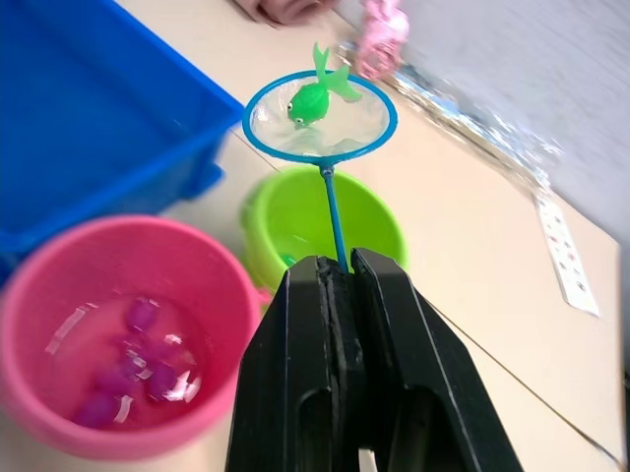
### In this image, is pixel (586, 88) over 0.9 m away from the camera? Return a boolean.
false

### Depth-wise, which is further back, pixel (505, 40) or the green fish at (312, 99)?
pixel (505, 40)

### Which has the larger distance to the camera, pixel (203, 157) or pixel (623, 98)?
pixel (623, 98)

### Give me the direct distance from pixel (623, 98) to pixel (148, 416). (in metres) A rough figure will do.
approximately 0.72 m

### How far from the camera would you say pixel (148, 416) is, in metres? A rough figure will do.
approximately 0.21 m

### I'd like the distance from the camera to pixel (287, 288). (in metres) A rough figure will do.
approximately 0.07 m

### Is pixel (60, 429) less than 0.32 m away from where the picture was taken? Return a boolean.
true

